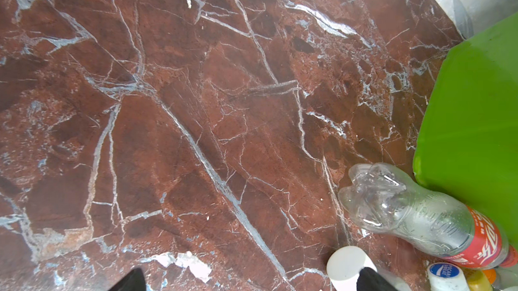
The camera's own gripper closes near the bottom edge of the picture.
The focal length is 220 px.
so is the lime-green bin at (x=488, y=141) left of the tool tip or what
no
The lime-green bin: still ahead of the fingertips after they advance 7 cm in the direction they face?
yes
